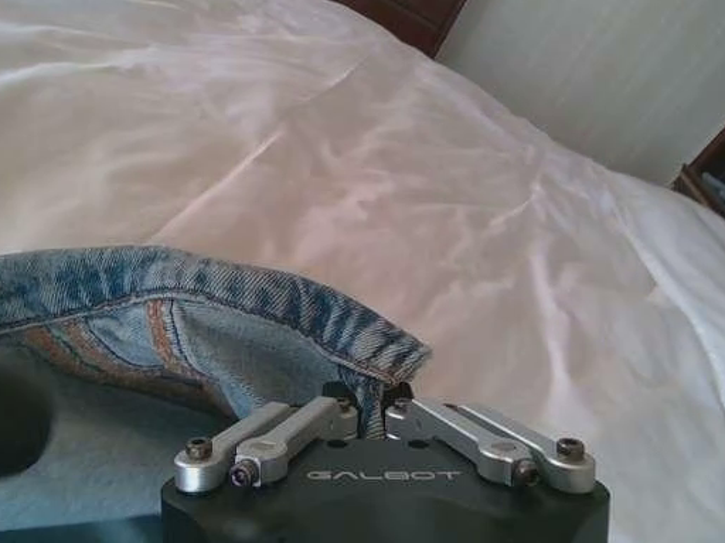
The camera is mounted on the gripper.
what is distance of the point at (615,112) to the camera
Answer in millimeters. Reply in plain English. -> Looking through the camera, the point at (615,112) is about 3179 millimeters away.
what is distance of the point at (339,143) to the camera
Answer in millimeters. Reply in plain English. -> Looking through the camera, the point at (339,143) is about 703 millimeters away.
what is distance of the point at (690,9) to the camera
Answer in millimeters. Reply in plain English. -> Looking through the camera, the point at (690,9) is about 2859 millimeters away.
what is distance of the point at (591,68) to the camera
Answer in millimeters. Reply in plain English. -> Looking through the camera, the point at (591,68) is about 3087 millimeters away.
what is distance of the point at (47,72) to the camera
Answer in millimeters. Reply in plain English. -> Looking through the camera, the point at (47,72) is about 503 millimeters away.
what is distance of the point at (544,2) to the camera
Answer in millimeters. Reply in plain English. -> Looking through the camera, the point at (544,2) is about 2963 millimeters away.
